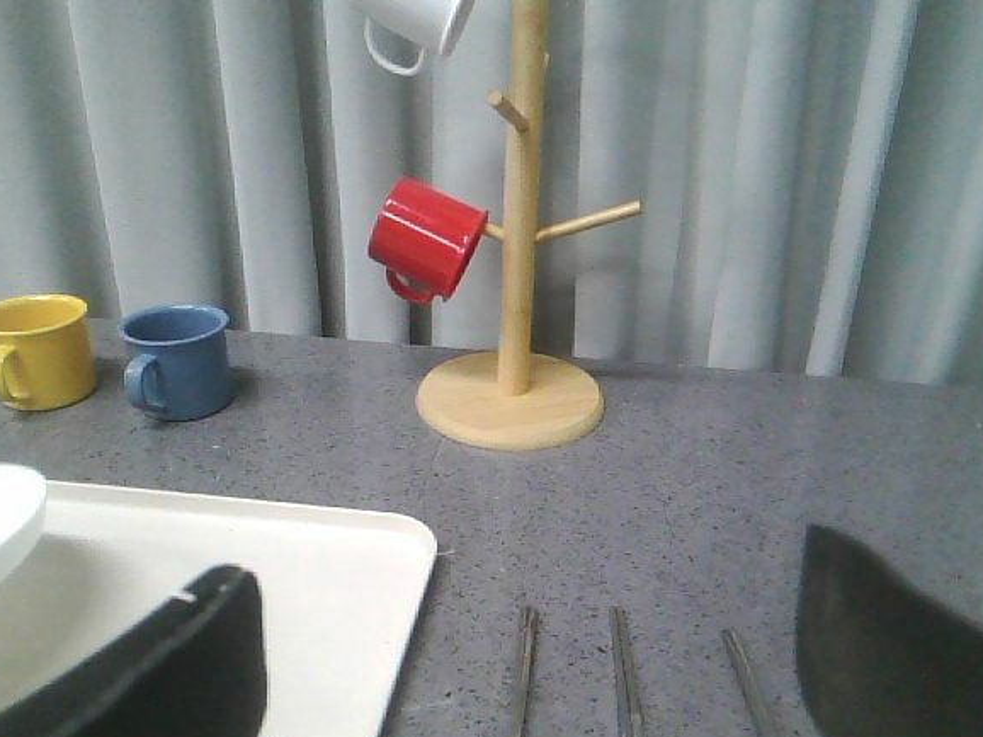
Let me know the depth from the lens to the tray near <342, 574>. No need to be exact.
48 cm from the camera.

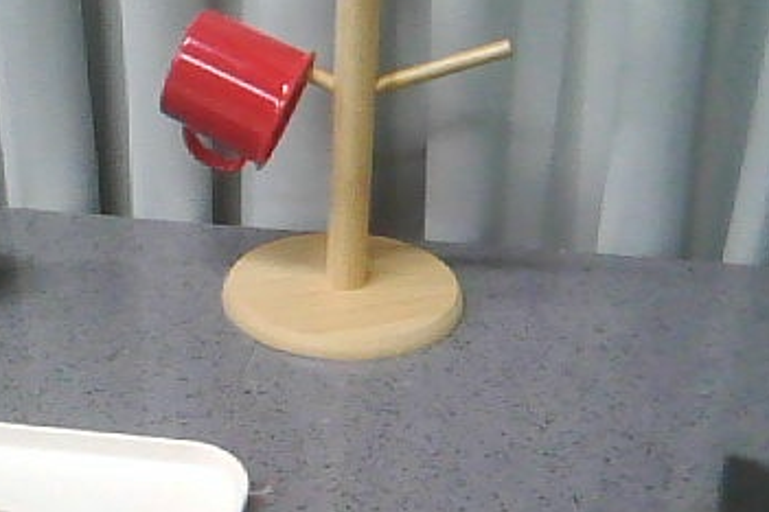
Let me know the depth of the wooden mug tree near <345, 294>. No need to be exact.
66 cm from the camera.

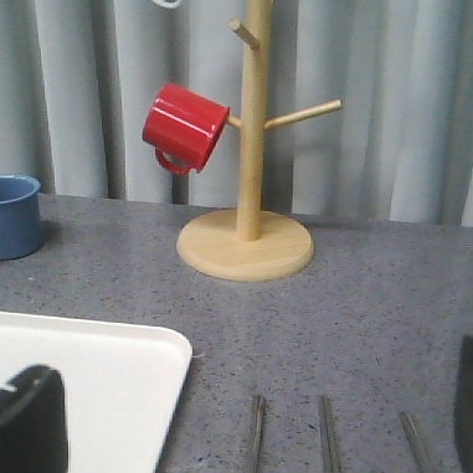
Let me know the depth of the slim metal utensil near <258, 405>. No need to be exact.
45 cm from the camera.

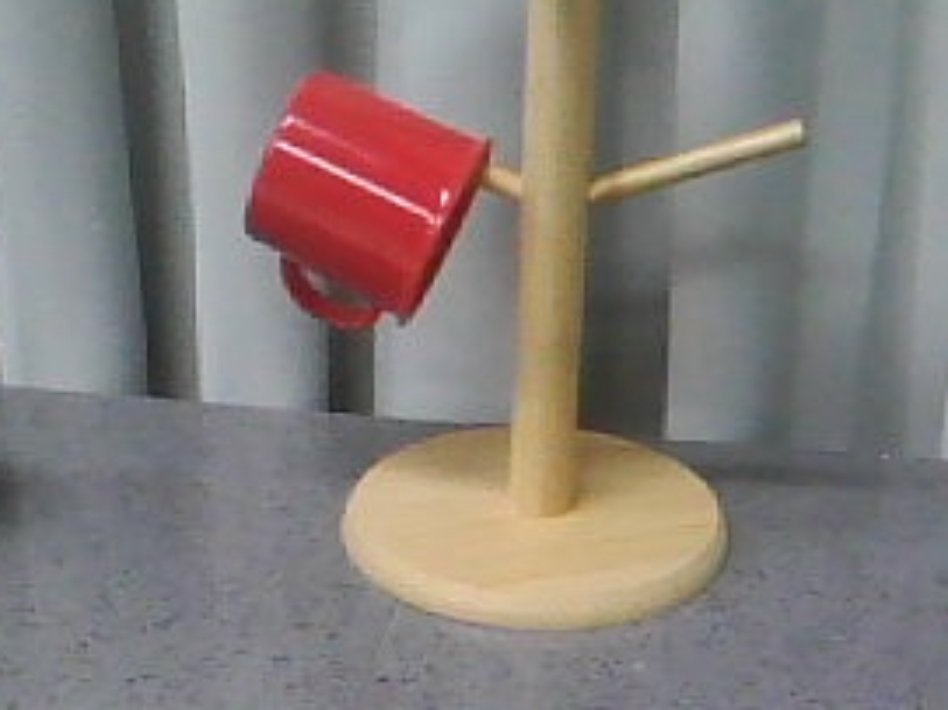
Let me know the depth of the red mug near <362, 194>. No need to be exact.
60 cm from the camera.

